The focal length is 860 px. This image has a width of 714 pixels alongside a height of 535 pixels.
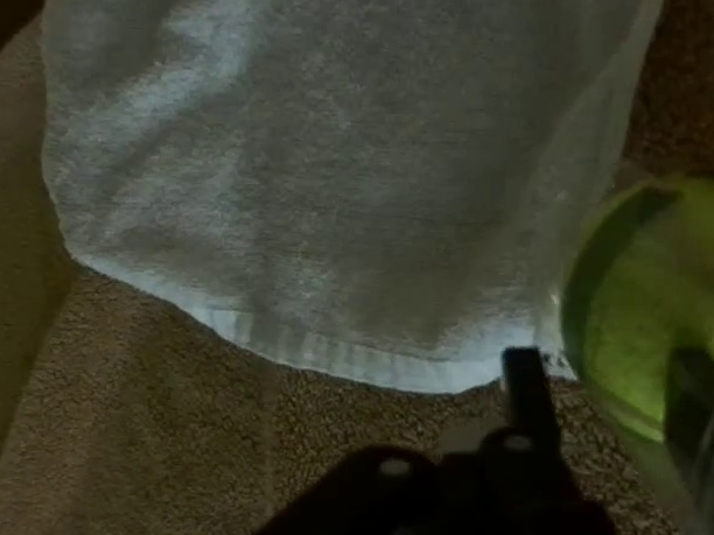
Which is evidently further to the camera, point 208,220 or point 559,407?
point 208,220

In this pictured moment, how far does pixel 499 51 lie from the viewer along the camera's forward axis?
0.906ft

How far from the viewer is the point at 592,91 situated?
23.8cm

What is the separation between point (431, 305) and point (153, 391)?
0.205 metres

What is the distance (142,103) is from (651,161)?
8.67 inches

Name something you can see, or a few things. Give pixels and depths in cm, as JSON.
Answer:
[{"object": "white bag", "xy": [366, 134], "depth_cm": 32.0}]

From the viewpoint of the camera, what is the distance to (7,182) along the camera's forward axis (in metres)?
0.565

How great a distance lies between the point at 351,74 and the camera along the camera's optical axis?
0.324 meters

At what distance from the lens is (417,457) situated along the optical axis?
0.402ft

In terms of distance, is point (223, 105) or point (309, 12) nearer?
point (309, 12)

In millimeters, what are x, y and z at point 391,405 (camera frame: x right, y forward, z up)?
(13, 326, -53)

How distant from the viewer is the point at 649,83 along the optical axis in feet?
0.790

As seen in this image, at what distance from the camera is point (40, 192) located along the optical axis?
537 millimetres

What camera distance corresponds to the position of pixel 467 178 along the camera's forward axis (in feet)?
0.944

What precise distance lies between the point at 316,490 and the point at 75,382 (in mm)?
392

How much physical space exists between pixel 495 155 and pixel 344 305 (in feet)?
0.281

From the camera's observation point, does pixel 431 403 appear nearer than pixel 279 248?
Yes

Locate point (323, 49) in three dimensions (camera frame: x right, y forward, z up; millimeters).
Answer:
(-12, 333, 83)
